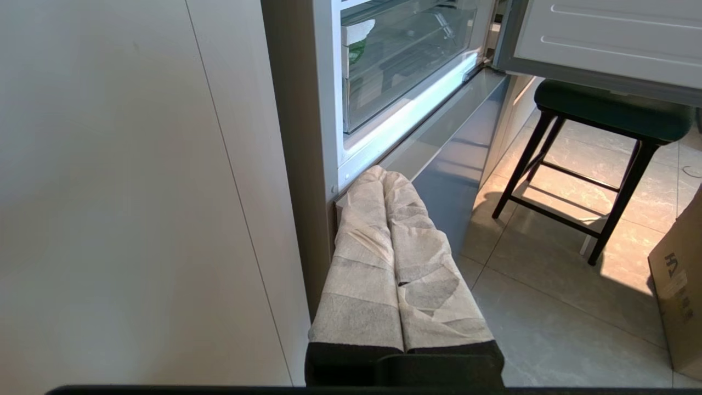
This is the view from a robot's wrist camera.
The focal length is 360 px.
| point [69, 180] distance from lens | 22 cm |
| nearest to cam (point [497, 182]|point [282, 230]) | point [282, 230] |
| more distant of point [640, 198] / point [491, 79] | point [640, 198] |
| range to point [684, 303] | 105 cm |
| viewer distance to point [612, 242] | 138 cm |
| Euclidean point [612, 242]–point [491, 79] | 106 cm |
